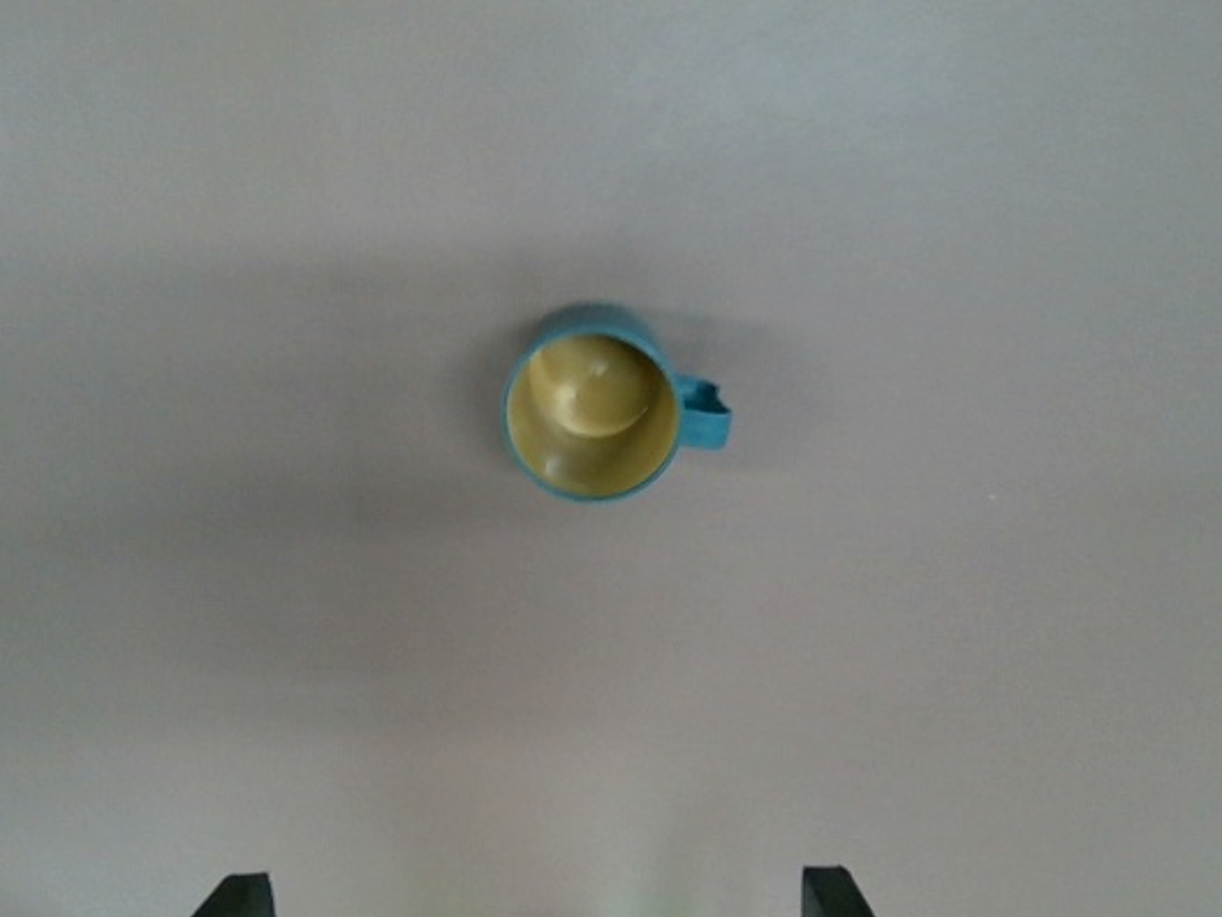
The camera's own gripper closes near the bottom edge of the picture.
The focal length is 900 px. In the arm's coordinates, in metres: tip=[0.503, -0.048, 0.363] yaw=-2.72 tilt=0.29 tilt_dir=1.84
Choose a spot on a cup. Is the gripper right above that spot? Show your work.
Cup: pixel (600, 411)
Spot straight below the gripper: (599, 413)
Error right in the image ≈ 0.000 m
Error up in the image ≈ 0.001 m
Image right, in the arm's axes = (cos(yaw), sin(yaw)) = (cos(-2.72), sin(-2.72)) = (-0.912, -0.409)
Image up, in the arm's axes = (-sin(yaw), cos(yaw)) = (0.409, -0.912)
Move = error right × image right + error up × image up = 0.000 × (-0.912, -0.409) + 0.001 × (0.409, -0.912) = (0.000, -0.001) m
Goal = tip + move = (0.503, -0.048) + (0.000, -0.001) = (0.503, -0.049) m
Length of the move = √(0.000² + (-0.001)²) = 0.001 m
Lined up (within 0.02 m)? 0.001 < 0.02, so yes
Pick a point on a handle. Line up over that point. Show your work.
Handle: pixel (709, 417)
Spot straight below the gripper: (599, 413)
Error right in the image ≈ 0.055 m
Error up in the image ≈ 0.011 m
Image right, in the arm's axes = (cos(yaw), sin(yaw)) = (cos(-2.72), sin(-2.72)) = (-0.912, -0.409)
Image up, in the arm's axes = (-sin(yaw), cos(yaw)) = (0.409, -0.912)
Move = error right × image right + error up × image up = 0.055 × (-0.912, -0.409) + 0.011 × (0.409, -0.912) = (-0.046, -0.033) m
Goal = tip + move = (0.503, -0.048) + (-0.046, -0.033) = (0.457, -0.081) m
Length of the move = √((-0.046)² + (-0.033)²) = 0.057 m
Lined up to begin with (within 0.02 m)? 0.057 ≥ 0.02, so no
